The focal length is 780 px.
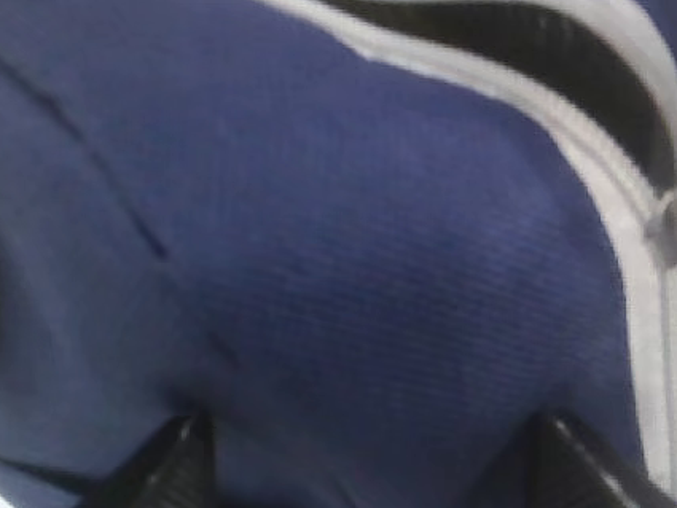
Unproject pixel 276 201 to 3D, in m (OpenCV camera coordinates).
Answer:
(-0.008, -0.007, 0.102)

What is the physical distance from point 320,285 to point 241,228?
13 mm

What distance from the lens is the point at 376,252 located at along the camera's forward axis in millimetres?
101

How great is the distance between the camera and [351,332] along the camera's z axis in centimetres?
10.4

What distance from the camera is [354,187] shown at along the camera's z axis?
101 mm

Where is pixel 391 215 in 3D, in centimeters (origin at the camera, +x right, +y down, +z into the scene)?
(0.7, -0.5, 10.1)

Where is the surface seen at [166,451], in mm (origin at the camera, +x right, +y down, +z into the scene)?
(-22, 25, 101)

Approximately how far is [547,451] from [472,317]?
21 millimetres

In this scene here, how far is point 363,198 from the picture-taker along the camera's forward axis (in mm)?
101

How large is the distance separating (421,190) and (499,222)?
1.1 centimetres

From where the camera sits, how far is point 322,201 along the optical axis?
0.333 ft

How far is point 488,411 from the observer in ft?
0.36

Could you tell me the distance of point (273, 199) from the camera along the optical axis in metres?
0.10

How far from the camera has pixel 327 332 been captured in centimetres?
10.4

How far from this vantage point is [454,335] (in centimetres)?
10.4
